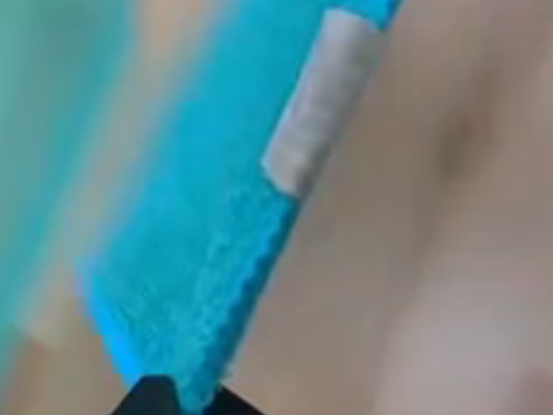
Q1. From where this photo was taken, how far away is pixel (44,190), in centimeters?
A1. 37 cm

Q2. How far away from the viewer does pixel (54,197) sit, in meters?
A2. 0.37 m

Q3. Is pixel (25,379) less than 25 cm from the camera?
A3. no

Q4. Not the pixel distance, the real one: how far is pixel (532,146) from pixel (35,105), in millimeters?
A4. 230 mm

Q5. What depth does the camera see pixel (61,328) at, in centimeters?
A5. 36 cm

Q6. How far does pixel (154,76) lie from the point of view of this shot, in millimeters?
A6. 387 mm

